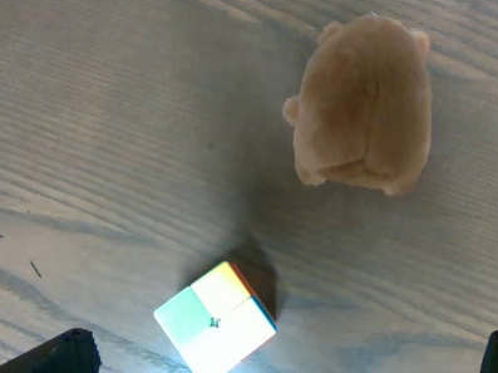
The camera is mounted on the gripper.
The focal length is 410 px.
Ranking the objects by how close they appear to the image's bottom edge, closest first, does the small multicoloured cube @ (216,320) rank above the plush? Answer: yes
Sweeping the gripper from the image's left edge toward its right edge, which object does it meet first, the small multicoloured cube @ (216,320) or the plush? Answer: the small multicoloured cube
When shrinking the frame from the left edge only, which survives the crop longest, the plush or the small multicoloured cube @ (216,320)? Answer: the plush
